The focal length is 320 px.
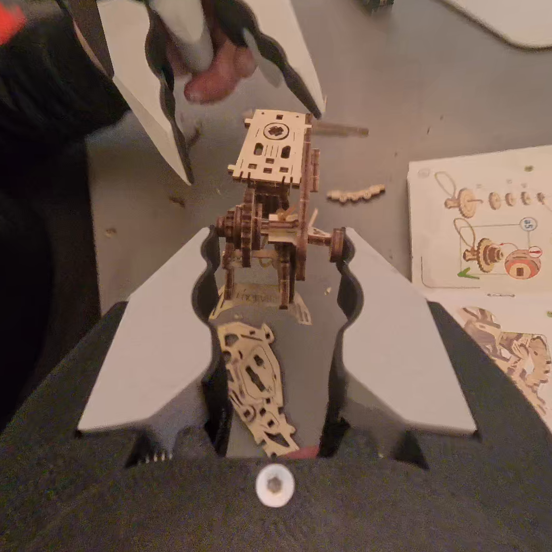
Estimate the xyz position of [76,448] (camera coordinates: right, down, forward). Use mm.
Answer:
(-35, 30, 60)

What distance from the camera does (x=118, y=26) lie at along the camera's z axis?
16.0cm

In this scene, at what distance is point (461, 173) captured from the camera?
7.69 inches

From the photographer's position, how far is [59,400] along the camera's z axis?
0.219ft

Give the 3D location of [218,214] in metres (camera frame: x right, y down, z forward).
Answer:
(-0.049, -0.053, 0.271)

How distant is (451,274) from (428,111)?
0.139 m

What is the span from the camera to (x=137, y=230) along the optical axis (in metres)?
0.294

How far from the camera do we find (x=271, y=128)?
156 millimetres

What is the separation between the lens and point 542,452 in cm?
5.9

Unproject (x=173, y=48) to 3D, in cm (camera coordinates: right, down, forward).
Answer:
(-6.8, -15.2, 20.8)

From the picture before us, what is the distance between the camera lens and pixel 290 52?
156 mm

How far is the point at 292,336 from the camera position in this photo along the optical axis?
211 millimetres

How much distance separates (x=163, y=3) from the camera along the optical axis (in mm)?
178
